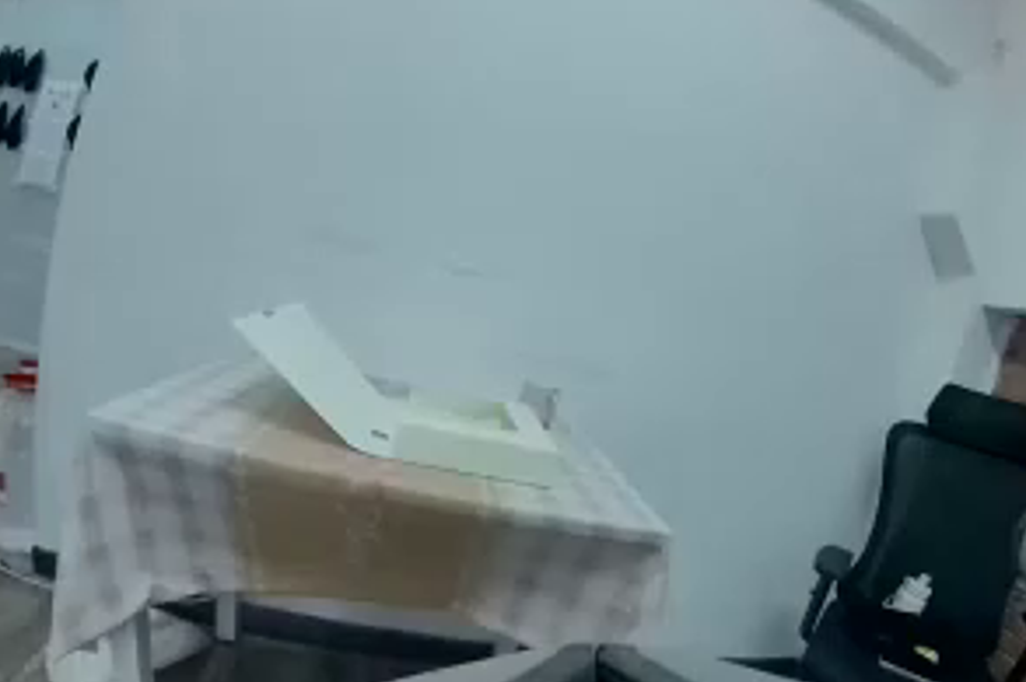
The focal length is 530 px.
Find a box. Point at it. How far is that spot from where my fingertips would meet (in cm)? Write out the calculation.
Where the fingertips would meet: pixel (615, 638), depth ≈ 11.0 cm
Box: pixel (411, 424), depth ≈ 72.1 cm
Ahead = object depth − fingertip depth = 72.1 − 11.0 = 61.1 cm
Right of the fingertips ≈ -24.3 cm
Down from the fingertips ≈ -1.3 cm
Distance = √(ahead² + right² + down²) = √(61.1² + (-24.3)² + (-1.3)²) = 65.8 cm
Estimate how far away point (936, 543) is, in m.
1.304
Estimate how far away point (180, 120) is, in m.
0.958
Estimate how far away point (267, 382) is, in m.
0.899
